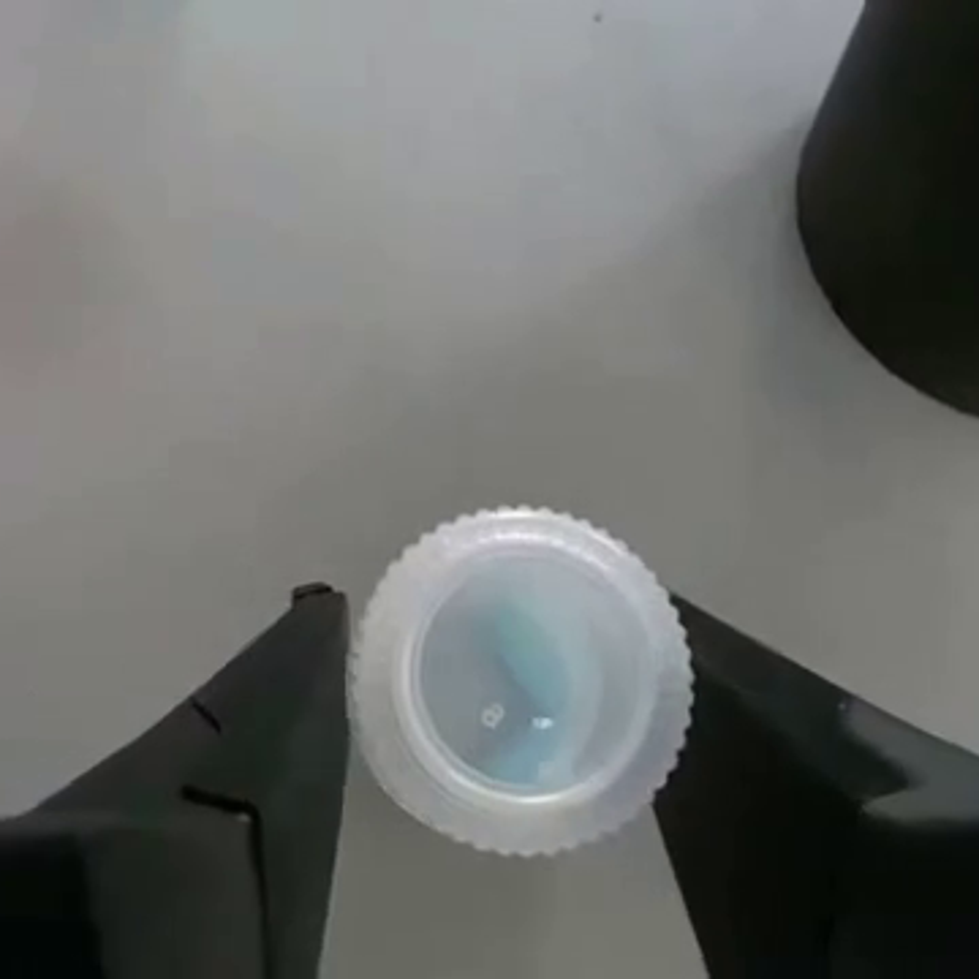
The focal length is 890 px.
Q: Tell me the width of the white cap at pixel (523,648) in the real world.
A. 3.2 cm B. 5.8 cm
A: A.
